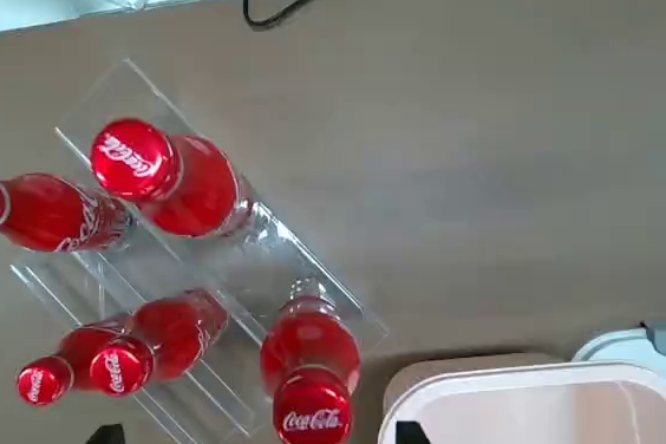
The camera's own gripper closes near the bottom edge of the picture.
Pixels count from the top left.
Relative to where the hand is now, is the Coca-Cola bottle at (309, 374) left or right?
right
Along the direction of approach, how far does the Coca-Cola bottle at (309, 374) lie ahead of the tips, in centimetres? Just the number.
1.1
